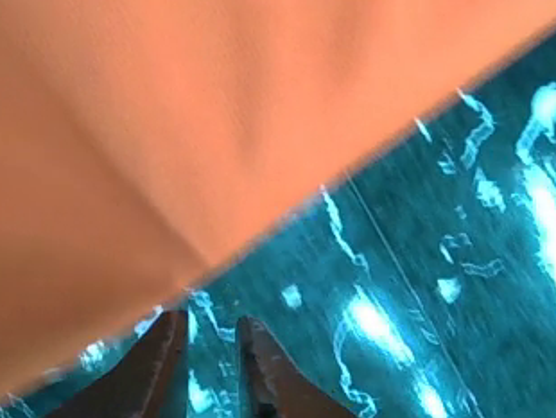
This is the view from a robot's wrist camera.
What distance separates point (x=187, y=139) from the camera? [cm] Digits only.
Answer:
13.8
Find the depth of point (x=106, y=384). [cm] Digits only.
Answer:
9.9
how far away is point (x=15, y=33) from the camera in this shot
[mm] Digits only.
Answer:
119
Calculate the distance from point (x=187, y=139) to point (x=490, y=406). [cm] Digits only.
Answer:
15.1
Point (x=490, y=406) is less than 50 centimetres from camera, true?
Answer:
Yep.
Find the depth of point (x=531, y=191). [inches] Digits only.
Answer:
7.8
